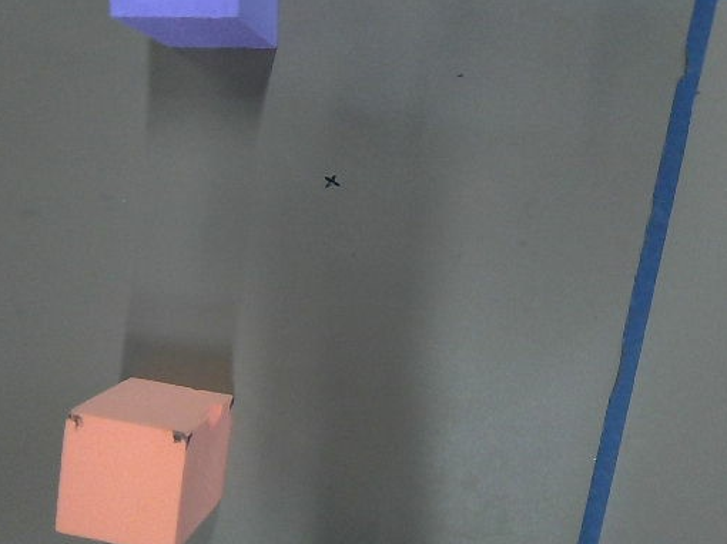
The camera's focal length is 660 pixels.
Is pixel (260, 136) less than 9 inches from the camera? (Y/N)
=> N
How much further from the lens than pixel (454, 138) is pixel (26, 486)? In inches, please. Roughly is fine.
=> 2 inches
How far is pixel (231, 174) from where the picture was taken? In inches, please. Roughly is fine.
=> 14 inches
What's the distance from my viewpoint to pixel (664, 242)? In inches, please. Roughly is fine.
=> 13 inches
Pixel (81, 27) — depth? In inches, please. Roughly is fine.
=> 14 inches
